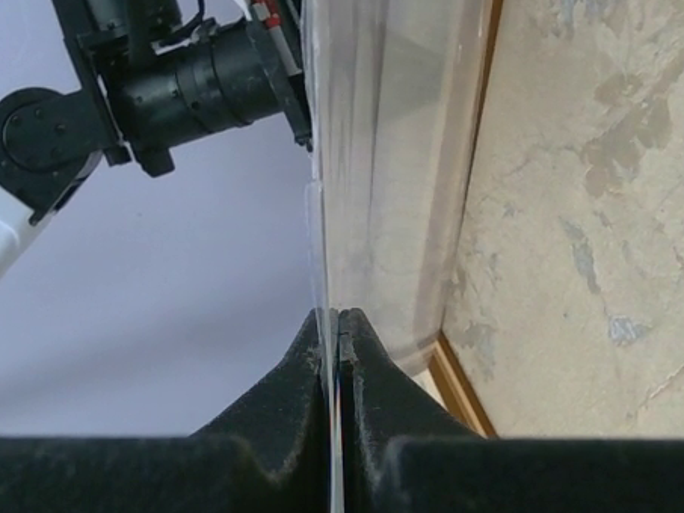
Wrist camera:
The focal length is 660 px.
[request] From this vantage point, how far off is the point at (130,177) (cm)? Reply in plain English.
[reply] About 59.2 centimetres from the camera.
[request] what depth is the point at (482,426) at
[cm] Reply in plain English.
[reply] Close to 40.2 centimetres.
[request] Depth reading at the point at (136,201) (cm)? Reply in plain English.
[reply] It's about 60.6 centimetres away.
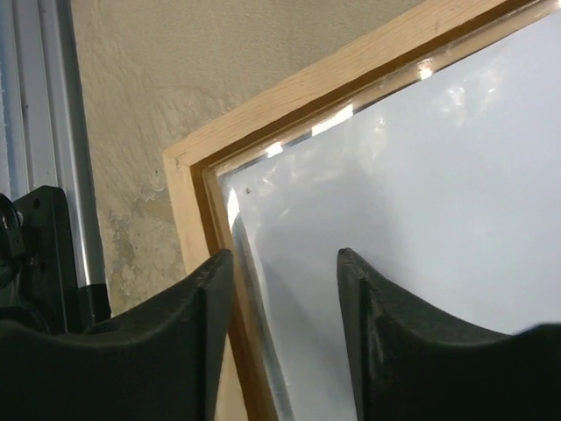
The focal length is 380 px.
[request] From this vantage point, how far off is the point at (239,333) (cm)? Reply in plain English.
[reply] About 16.5 centimetres from the camera.
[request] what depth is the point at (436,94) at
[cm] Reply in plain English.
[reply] Close to 14.4 centimetres.
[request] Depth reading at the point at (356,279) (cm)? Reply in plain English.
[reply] It's about 11.0 centimetres away.
